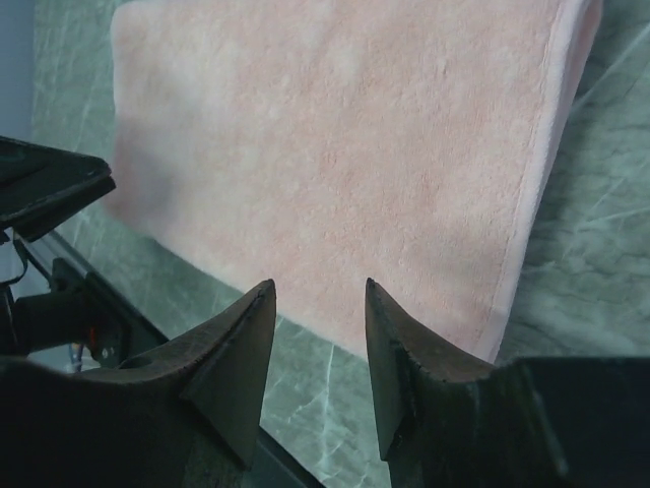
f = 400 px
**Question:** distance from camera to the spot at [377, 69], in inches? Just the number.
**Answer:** 7.6

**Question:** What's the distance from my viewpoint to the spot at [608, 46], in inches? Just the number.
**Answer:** 6.1

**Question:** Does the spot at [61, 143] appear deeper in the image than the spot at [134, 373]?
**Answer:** yes

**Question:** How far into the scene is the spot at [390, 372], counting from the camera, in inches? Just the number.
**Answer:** 3.3

